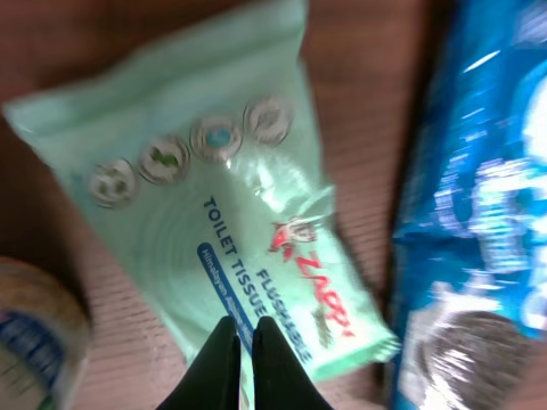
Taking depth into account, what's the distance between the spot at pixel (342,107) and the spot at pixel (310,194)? 3.3 cm
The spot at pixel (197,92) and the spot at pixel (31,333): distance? 8.9 cm
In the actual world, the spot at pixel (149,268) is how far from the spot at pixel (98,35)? 8.2 cm
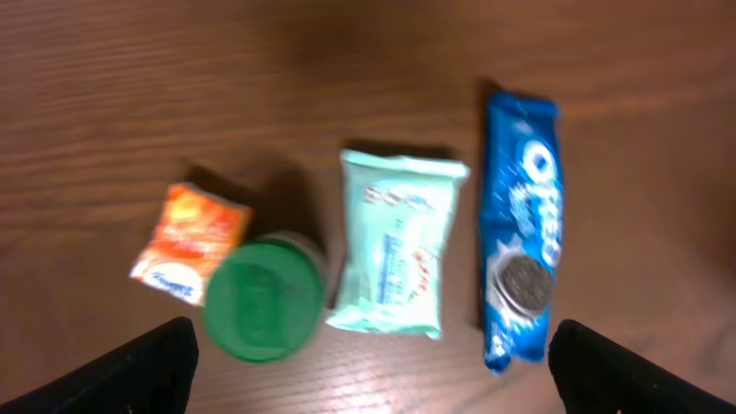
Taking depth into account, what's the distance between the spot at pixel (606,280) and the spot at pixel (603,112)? 13.4 cm
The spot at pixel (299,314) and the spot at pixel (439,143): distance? 16.8 cm
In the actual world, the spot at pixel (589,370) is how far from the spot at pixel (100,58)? 34.7 cm
